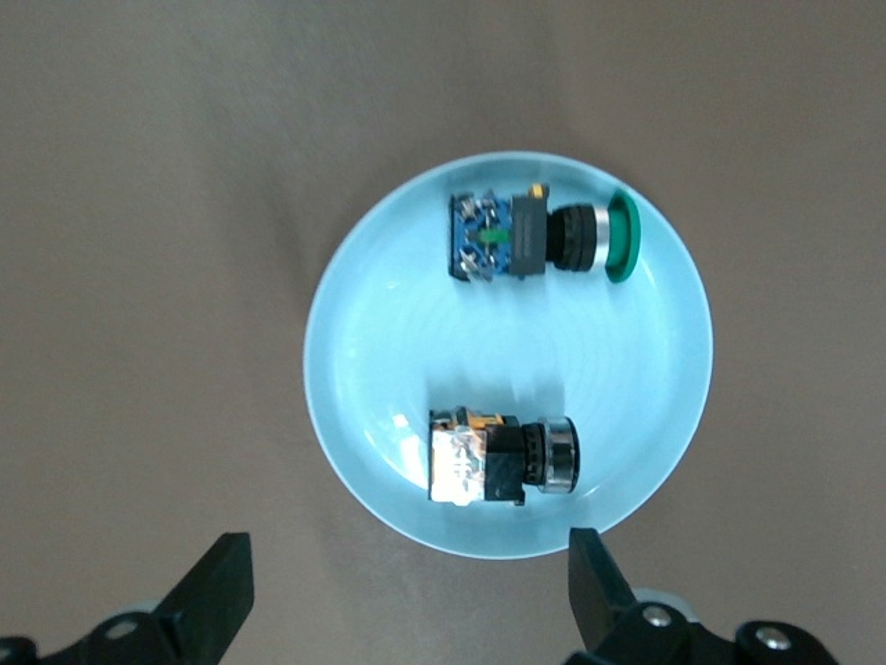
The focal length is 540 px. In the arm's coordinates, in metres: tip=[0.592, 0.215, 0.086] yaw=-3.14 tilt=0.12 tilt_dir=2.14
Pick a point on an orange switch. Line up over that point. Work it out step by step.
Orange switch: at (499, 457)
Spot straight below the gripper: (413, 433)
Gap right in the image ≈ 0.037 m
Gap up in the image ≈ -0.002 m
Image right, in the arm's axes = (cos(yaw), sin(yaw)) = (cos(-3.14), sin(-3.14)) = (-1.000, -0.002)
Image up, in the arm's axes = (-sin(yaw), cos(yaw)) = (0.002, -1.000)
Move = gap right * image right + gap up * image up = 0.037 * (-1.000, -0.002) + (-0.002) * (0.002, -1.000) = (-0.037, 0.002) m
Goal = tip + move = (0.592, 0.215) + (-0.037, 0.002) = (0.555, 0.217) m
Length of the move = sqrt((-0.037)^2 + 0.002^2) = 0.037 m
Lined up before moving (within 0.02 m)? 0.037 >= 0.02, so no
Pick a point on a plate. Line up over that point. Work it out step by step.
Plate: at (389, 348)
Spot straight below the gripper: (413, 433)
Gap right in the image ≈ -0.010 m
Gap up in the image ≈ 0.041 m
Image right, in the arm's axes = (cos(yaw), sin(yaw)) = (cos(-3.14), sin(-3.14)) = (-1.000, -0.002)
Image up, in the arm's axes = (-sin(yaw), cos(yaw)) = (0.002, -1.000)
Move = gap right * image right + gap up * image up = -0.010 * (-1.000, -0.002) + 0.041 * (0.002, -1.000) = (0.010, -0.041) m
Goal = tip + move = (0.592, 0.215) + (0.010, -0.041) = (0.602, 0.174) m
Length of the move = sqrt(0.010^2 + (-0.041)^2) = 0.042 m
Lined up before moving (within 0.02 m)? 0.042 >= 0.02, so no
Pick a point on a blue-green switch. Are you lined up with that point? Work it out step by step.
Blue-green switch: at (533, 236)
Spot straight below the gripper: (413, 433)
Gap right in the image ≈ 0.050 m
Gap up in the image ≈ 0.091 m
Image right, in the arm's axes = (cos(yaw), sin(yaw)) = (cos(-3.14), sin(-3.14)) = (-1.000, -0.002)
Image up, in the arm's axes = (-sin(yaw), cos(yaw)) = (0.002, -1.000)
Move = gap right * image right + gap up * image up = 0.050 * (-1.000, -0.002) + 0.091 * (0.002, -1.000) = (-0.050, -0.091) m
Goal = tip + move = (0.592, 0.215) + (-0.050, -0.091) = (0.542, 0.124) m
Length of the move = sqrt((-0.050)^2 + (-0.091)^2) = 0.104 m
Lined up (within 0.02 m)? 0.104 >= 0.02, so no
